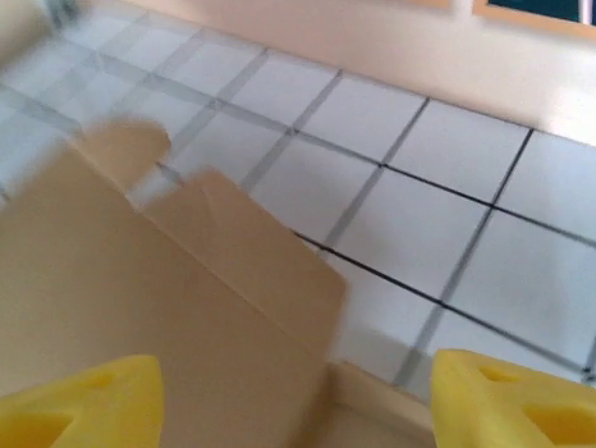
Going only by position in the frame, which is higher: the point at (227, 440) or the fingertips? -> the fingertips
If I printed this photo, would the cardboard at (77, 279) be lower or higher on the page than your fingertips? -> higher
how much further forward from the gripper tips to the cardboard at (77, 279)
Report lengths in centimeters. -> 13.8
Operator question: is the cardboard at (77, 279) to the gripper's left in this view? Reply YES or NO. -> YES
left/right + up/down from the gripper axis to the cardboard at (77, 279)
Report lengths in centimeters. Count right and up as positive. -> (-10.6, -7.9)
